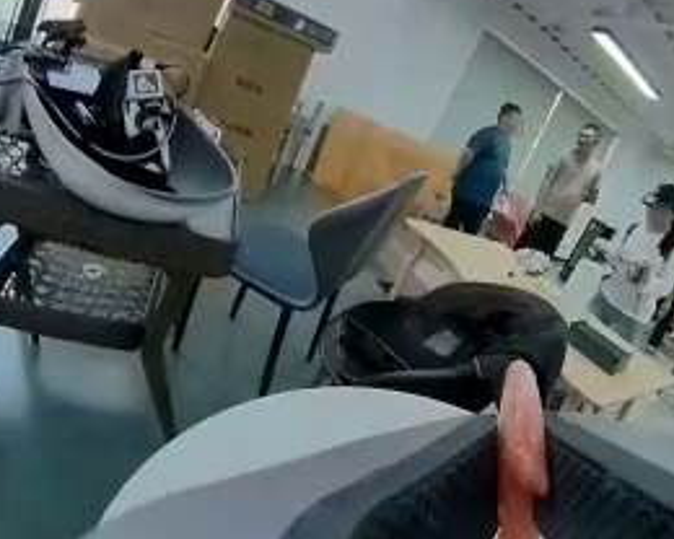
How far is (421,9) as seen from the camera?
10.383 ft

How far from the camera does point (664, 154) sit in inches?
141.47

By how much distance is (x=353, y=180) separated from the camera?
12.569ft

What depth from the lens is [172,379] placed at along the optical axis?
1236 millimetres

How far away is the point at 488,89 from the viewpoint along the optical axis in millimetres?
3742

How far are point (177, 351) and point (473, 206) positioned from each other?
2.622 m

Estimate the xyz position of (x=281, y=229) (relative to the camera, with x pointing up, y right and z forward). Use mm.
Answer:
(131, -187, 1373)

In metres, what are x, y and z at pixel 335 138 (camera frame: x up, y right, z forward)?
(1.192, -0.054, 3.605)

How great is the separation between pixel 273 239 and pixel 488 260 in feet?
3.430

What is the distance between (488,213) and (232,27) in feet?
7.948

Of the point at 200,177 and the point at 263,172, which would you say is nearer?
the point at 200,177

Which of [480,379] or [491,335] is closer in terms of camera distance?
[480,379]

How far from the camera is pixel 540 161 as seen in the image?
13.868ft

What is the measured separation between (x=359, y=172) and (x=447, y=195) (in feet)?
3.401

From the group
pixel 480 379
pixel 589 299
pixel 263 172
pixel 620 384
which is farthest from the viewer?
pixel 263 172

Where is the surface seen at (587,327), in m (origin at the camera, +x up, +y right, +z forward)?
(-0.251, 0.913, 1.268)

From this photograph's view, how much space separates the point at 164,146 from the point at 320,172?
3.095 m

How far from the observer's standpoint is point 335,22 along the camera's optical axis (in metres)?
3.134

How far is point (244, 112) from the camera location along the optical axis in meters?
2.360

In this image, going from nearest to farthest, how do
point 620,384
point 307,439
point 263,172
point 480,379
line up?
point 307,439, point 480,379, point 620,384, point 263,172

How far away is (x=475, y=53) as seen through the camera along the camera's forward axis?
3.511m

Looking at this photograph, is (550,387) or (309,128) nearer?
(550,387)

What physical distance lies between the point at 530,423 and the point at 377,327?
917 mm
